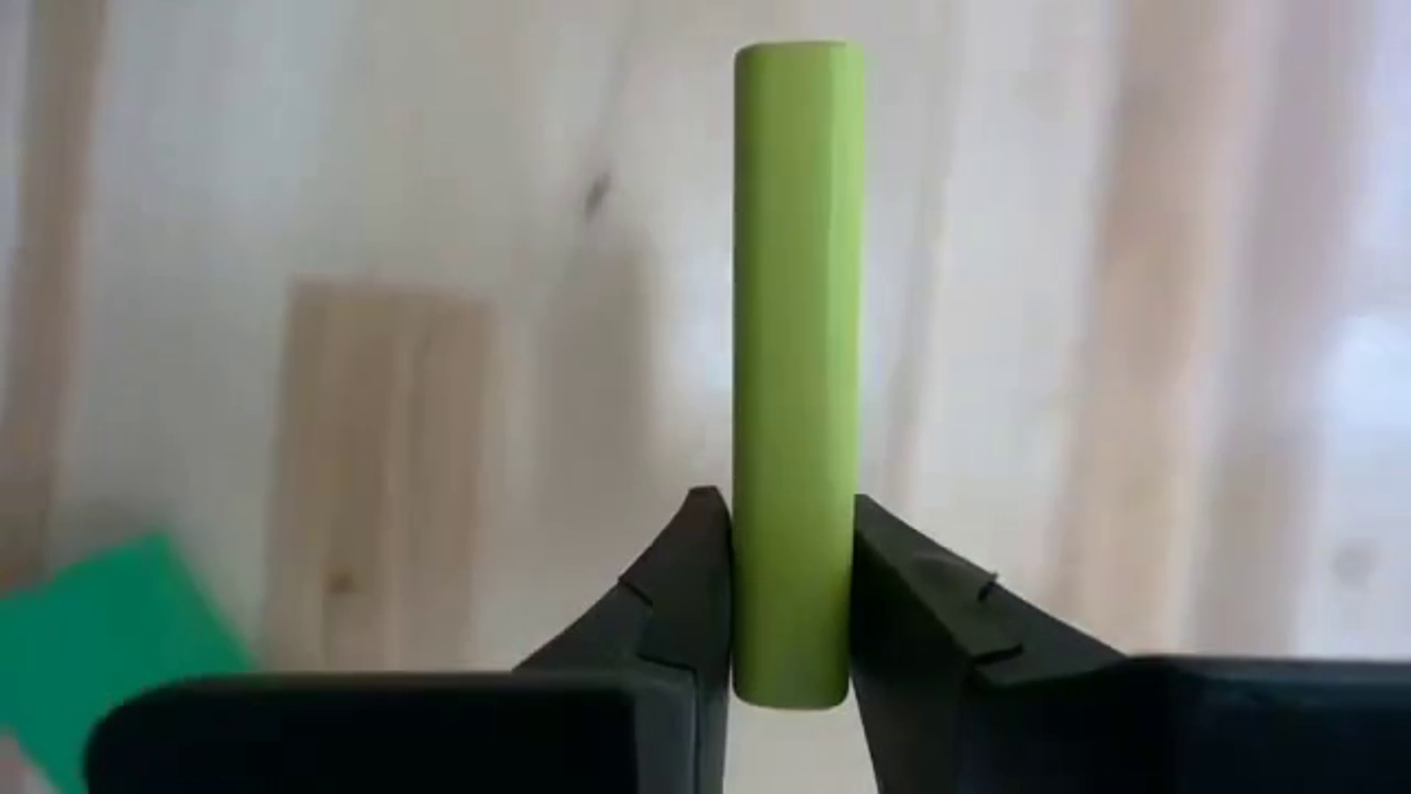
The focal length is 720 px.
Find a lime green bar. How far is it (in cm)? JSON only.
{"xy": [796, 78], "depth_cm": 7.9}
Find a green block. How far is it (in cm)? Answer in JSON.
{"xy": [115, 631], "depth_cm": 11.7}
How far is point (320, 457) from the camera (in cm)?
13.7
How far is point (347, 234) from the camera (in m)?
0.136
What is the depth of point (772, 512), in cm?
8.8
